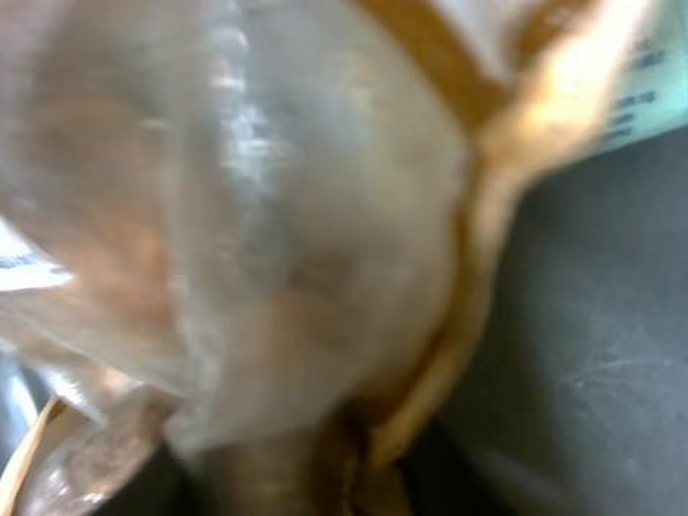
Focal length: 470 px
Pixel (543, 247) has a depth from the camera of 8.9cm.
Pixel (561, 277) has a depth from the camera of 8.9cm.
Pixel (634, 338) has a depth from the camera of 8.9cm.
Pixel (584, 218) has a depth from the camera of 8.7cm.
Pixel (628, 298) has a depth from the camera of 8.8cm.
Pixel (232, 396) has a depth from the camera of 7.4cm.
